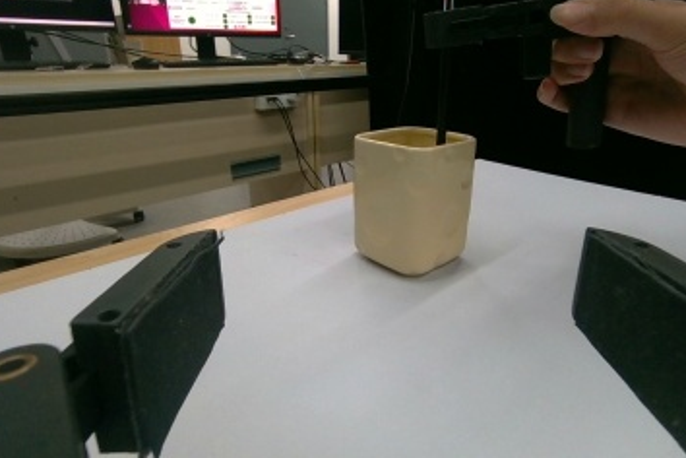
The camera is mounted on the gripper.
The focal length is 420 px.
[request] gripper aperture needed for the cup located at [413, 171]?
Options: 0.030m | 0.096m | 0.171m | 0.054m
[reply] 0.096m
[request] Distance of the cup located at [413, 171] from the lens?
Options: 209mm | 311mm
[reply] 311mm
